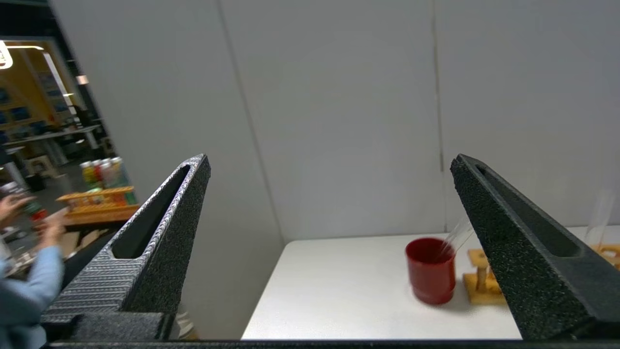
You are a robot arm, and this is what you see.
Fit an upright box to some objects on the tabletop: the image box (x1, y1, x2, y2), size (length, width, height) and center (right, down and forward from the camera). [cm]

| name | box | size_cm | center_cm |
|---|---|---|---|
| red cup | [405, 238, 455, 304] | [8.2, 8.1, 8.1] | [21.4, 16.7, 54.6] |

